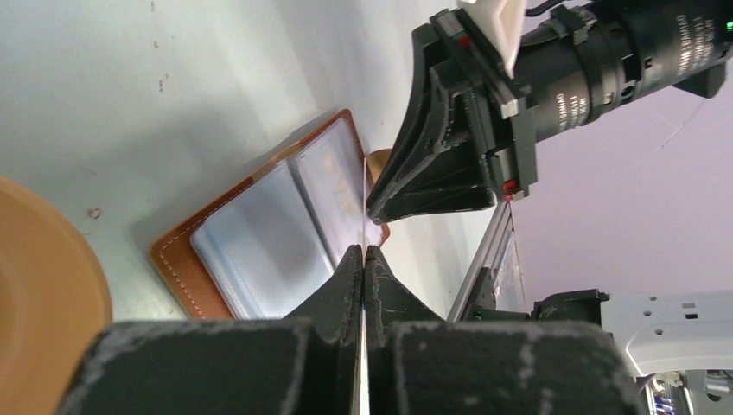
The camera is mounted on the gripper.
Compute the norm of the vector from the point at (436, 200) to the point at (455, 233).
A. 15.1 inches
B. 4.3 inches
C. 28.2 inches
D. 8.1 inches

D

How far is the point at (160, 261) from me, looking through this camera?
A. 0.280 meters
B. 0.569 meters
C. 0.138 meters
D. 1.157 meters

C

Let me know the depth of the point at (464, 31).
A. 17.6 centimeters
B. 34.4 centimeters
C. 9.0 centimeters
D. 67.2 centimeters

A

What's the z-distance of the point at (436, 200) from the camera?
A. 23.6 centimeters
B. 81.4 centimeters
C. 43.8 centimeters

A

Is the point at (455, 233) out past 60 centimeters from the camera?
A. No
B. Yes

A

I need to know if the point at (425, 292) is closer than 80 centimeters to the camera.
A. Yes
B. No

A

